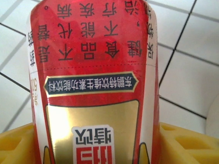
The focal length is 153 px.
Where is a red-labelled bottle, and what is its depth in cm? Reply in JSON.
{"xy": [94, 76], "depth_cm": 6.0}
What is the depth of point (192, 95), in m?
0.249
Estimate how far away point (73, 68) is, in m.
0.060
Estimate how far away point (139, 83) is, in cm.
6.1
